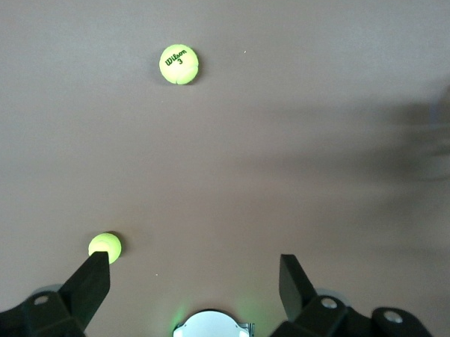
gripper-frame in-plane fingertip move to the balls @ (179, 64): Left: 1.9 in, then up: 7.7 in
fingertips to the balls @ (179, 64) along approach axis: 13.6 in
